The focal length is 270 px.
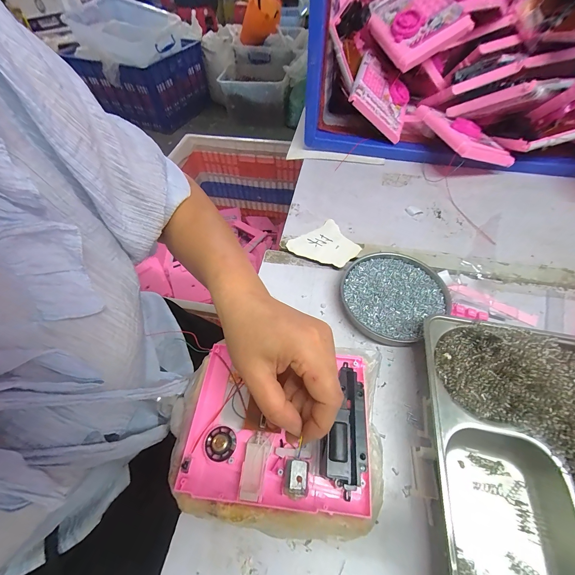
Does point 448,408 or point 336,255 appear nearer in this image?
point 448,408

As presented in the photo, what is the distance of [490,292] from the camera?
1.231 ft

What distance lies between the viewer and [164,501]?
0.323 m

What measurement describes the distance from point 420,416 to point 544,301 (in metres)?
0.254

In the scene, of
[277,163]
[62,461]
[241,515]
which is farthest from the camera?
[277,163]

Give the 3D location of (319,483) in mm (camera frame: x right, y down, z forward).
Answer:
(28, 172, 237)

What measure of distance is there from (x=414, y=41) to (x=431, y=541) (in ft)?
2.308

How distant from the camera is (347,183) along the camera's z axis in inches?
20.33

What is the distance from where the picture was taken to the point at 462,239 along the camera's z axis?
0.426 metres

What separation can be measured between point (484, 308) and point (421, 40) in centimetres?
48.1

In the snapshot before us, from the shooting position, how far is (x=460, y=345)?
29.3 cm

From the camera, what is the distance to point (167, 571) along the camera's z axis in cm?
22.5

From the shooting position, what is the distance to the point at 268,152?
3.699ft

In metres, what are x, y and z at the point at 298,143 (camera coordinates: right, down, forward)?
(0.025, -0.315, 0.589)

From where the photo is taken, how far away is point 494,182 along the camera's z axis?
1.662ft

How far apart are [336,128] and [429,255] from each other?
0.364 metres

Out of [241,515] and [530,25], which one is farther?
[530,25]

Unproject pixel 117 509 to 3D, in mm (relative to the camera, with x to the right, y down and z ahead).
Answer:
(-190, 248, 301)

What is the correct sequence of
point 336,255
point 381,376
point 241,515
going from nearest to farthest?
point 241,515 → point 381,376 → point 336,255

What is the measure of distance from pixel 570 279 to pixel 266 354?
0.459 m

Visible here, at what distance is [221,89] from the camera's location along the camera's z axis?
1.961m

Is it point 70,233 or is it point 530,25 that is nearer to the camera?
point 70,233

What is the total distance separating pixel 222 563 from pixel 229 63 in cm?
270.4
